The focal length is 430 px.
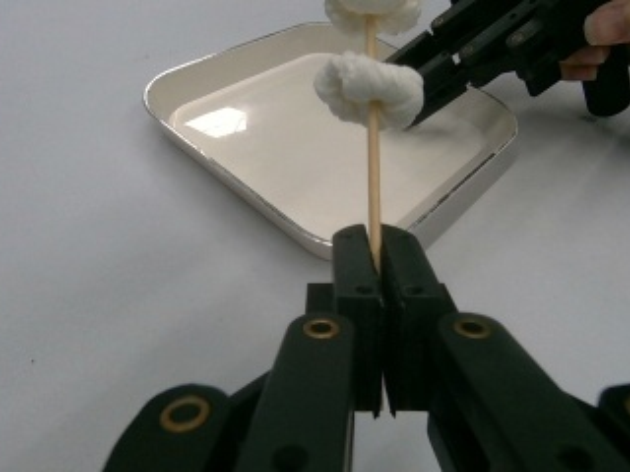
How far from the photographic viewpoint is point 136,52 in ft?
0.872

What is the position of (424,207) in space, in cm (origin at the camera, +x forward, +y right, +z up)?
(19.6, 5.0, 1.3)

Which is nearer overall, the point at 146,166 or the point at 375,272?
the point at 375,272

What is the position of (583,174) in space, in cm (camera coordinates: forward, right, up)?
(22.7, 14.6, 3.4)

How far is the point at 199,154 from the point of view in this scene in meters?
0.182

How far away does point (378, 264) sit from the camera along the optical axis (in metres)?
0.096

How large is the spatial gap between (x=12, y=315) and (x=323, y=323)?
0.127 meters

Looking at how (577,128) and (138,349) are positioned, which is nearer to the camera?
(138,349)

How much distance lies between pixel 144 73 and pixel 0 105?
0.241 feet

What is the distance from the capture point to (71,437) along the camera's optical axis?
123 mm

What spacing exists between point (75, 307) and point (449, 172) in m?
0.175

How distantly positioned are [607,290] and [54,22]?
0.350 meters

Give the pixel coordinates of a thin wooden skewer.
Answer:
(373,168)

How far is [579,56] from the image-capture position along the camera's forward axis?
0.214m

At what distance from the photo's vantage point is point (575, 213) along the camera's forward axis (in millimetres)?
206

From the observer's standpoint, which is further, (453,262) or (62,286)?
(453,262)

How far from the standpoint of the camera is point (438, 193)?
203 millimetres

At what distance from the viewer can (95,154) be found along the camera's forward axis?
20.2cm
